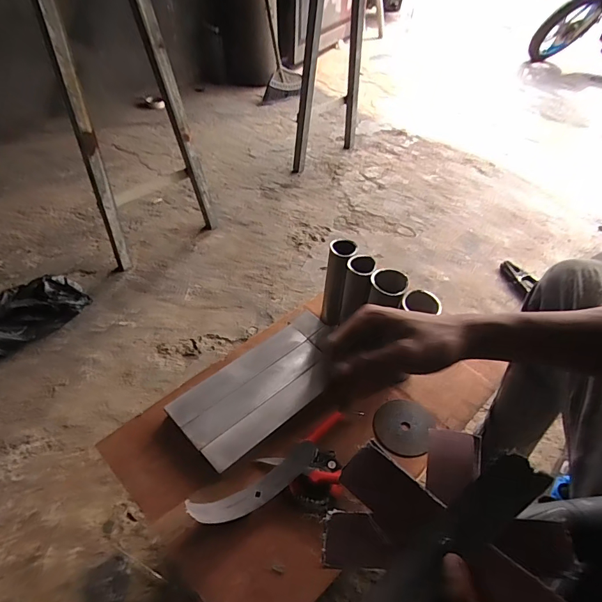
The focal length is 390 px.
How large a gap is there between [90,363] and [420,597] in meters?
0.99

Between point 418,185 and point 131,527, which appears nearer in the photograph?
point 131,527

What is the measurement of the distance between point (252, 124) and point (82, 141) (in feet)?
4.18

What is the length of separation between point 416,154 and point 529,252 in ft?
2.63

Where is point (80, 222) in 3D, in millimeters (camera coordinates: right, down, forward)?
(-790, -270, 1485)

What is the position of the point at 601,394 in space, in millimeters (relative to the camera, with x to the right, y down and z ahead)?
(361, 113, 442)

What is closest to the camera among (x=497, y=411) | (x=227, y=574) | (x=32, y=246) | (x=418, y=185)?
(x=227, y=574)

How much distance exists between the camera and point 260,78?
102.51 inches

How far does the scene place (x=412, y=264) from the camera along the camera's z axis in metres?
1.41

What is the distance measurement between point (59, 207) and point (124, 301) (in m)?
0.62

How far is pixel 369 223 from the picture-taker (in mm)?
1575

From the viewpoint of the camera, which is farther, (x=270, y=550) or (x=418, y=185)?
(x=418, y=185)

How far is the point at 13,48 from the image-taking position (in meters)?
1.75

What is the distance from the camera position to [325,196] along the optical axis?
1.70m

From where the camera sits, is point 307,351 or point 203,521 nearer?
point 203,521

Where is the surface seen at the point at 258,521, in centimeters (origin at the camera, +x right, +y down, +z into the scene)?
(-5.8, 30.7, 50.8)

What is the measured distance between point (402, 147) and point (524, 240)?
0.83 metres

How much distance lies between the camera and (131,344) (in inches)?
42.75

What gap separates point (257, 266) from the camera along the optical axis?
1344 millimetres

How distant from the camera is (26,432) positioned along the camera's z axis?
0.89 metres

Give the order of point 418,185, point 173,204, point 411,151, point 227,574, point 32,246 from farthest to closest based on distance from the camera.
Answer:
point 411,151, point 418,185, point 173,204, point 32,246, point 227,574

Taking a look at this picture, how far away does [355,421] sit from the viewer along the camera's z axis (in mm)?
614

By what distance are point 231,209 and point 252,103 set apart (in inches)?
44.50
